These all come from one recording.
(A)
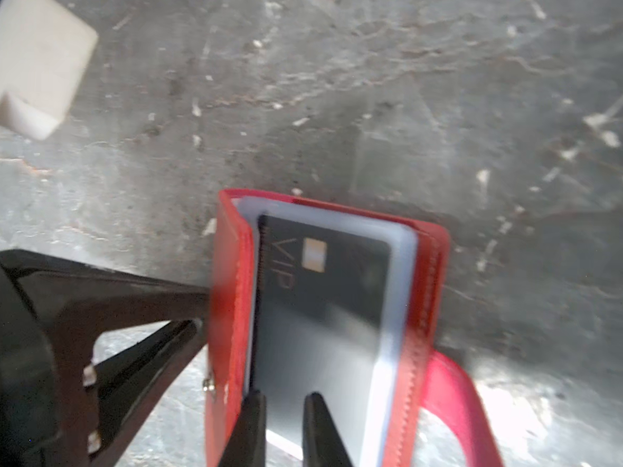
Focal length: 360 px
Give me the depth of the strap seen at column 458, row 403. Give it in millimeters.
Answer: Around 125 mm.
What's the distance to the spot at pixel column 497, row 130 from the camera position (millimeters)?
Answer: 114 mm, roughly.
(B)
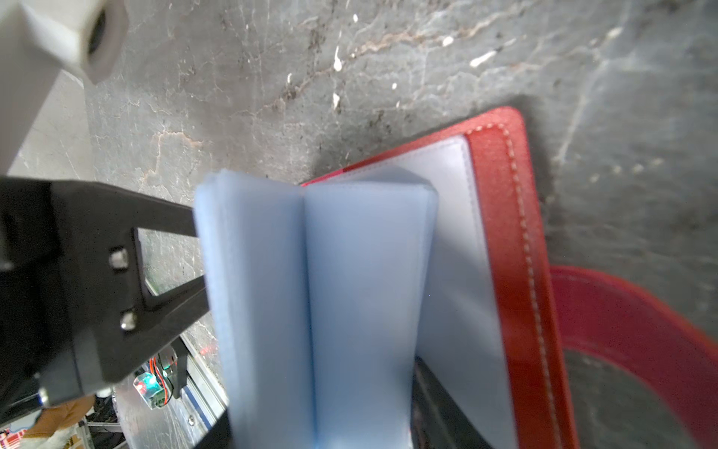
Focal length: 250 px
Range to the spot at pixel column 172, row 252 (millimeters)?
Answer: Roughly 242 mm from the viewpoint.
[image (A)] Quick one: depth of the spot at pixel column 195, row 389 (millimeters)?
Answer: 184 mm, roughly.
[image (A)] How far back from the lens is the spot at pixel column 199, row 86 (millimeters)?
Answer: It's 154 mm away.
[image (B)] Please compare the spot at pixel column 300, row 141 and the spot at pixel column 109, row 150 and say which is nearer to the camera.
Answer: Pretty sure it's the spot at pixel column 300, row 141.
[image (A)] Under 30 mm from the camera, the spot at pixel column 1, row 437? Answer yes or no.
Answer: no
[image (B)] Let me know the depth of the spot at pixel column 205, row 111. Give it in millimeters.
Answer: That's 166 mm.
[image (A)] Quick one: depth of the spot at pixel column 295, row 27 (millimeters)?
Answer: Somewhere near 133 mm.
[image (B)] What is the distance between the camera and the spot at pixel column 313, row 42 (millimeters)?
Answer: 106 mm, roughly.
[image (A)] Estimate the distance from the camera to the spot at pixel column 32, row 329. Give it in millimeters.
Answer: I'd estimate 81 mm.
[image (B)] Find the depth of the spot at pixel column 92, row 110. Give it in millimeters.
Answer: The spot at pixel column 92, row 110 sits about 345 mm away.
